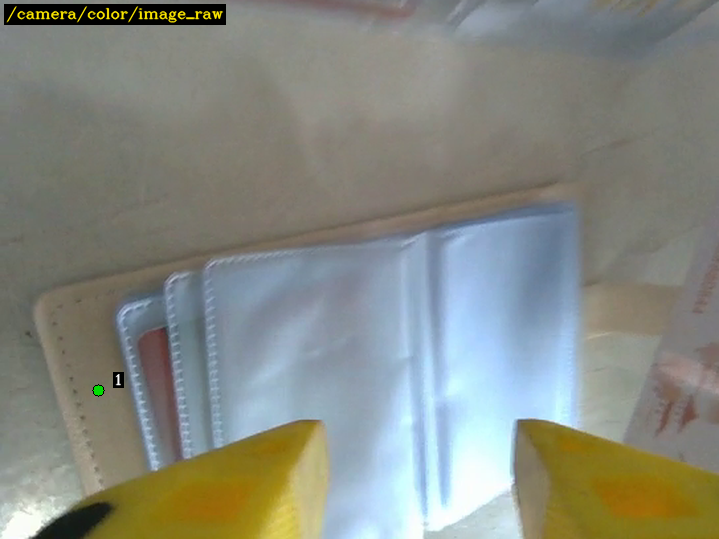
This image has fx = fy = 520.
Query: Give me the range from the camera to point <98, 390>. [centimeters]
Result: 11 centimetres
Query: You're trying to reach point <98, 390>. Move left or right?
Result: Left
